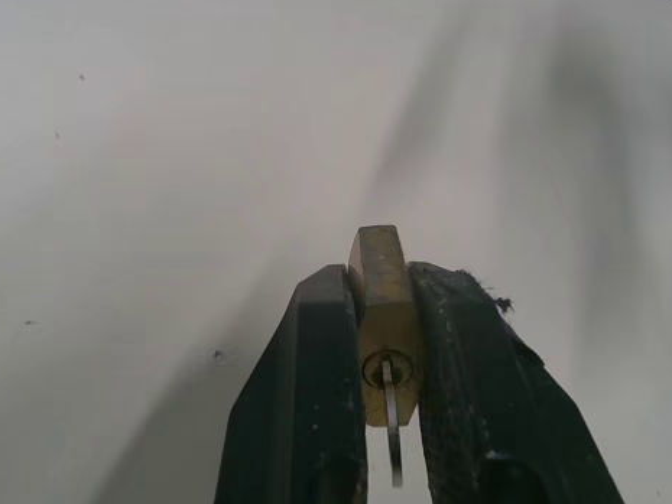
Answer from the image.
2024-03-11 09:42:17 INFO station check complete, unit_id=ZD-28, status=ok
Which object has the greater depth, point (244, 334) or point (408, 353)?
Point (244, 334)
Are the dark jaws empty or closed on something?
Closed on something
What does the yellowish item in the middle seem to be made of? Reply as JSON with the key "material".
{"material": "brass-like metal"}
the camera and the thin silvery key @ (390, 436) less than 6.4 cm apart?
No
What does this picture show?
Two dark gripper jaws hold a small brass padlock with a key in it above a pale, slightly marked surface.
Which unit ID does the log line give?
ZD-28
